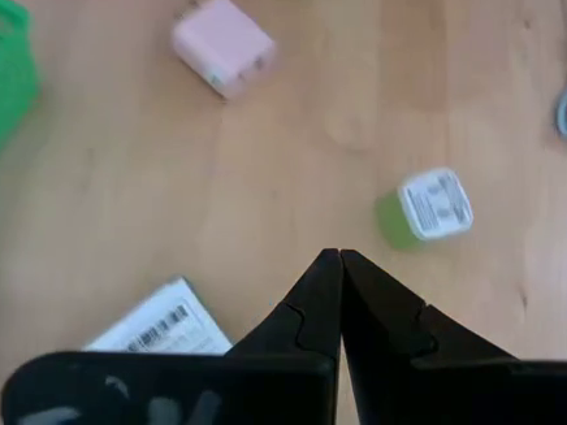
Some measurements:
**Question:** distance from camera to the pale green-sided plug cube at x=428, y=207? A rough figure will do. Reply in plain English.
**Answer:** The camera is separated from the pale green-sided plug cube at x=428, y=207 by 21 cm.

**Question:** When you look at this picture and think about how far things are from the camera, which would you say is nearer, the white printed packet at x=161, y=329 or the pink cube at x=223, y=59? Reply in plain English.
**Answer:** When the white printed packet at x=161, y=329 and the pink cube at x=223, y=59 are compared by distance to the camera, the closer is the white printed packet.

**Question:** open gripper how much for the pink cube at x=223, y=59? A rough figure will do. Reply in plain English.
**Answer:** The pink cube at x=223, y=59 has a width of 5 cm.

